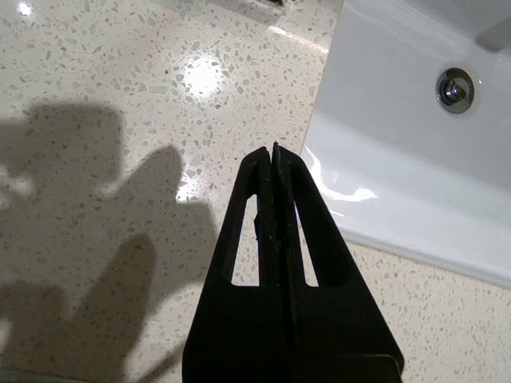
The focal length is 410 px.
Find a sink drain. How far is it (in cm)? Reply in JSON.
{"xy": [454, 81], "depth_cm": 50.4}
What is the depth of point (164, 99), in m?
0.260
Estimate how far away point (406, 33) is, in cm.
47.5
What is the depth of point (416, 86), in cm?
48.7
